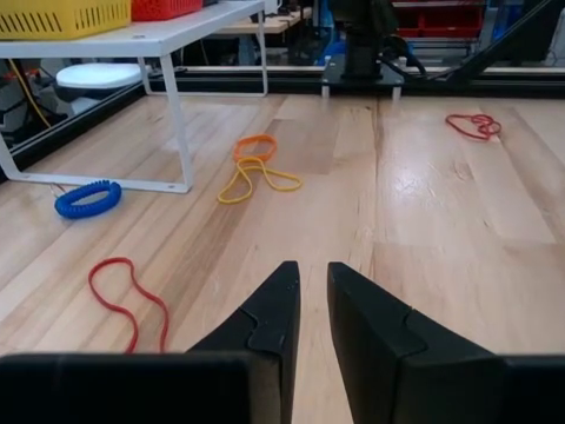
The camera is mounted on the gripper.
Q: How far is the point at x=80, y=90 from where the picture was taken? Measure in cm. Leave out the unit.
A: 170.7
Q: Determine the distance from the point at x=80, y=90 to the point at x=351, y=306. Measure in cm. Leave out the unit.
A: 195.6
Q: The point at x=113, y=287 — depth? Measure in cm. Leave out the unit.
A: 26.0
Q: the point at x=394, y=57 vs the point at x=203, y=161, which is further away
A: point at x=394, y=57
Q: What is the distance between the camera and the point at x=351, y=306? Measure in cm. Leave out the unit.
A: 7.9
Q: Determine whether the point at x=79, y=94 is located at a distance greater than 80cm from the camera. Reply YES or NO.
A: YES
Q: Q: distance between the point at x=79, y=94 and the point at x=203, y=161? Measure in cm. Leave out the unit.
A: 163.4
